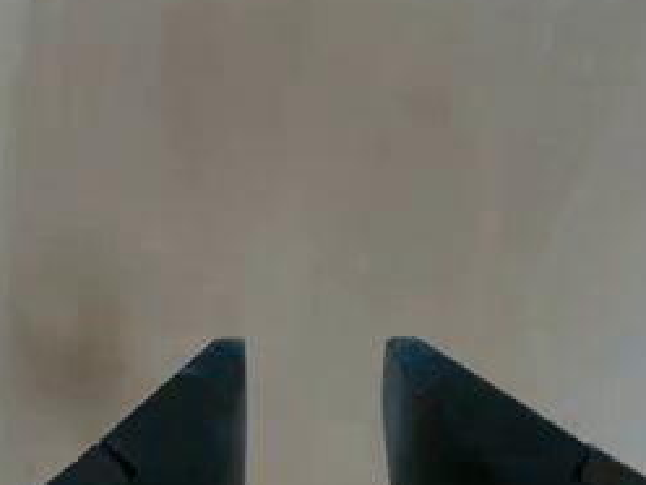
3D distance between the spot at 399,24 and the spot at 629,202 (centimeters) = 5.9
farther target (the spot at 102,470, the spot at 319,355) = spot at 319,355
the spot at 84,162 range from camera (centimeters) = 15.0
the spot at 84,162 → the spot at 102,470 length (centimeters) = 9.2
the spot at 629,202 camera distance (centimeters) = 17.5
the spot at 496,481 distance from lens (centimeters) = 7.2
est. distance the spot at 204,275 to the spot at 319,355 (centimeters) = 3.0
